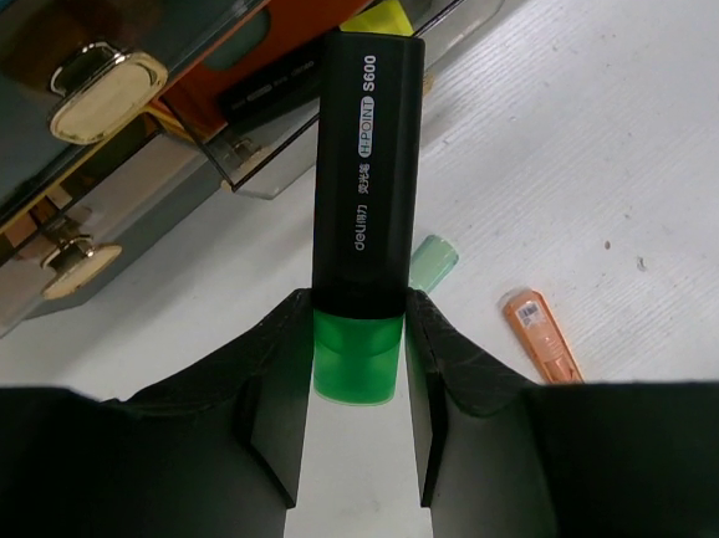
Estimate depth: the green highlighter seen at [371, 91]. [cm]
11.2 centimeters
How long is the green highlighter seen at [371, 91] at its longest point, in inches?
4.0 inches
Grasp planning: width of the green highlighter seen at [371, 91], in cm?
2.5 centimeters
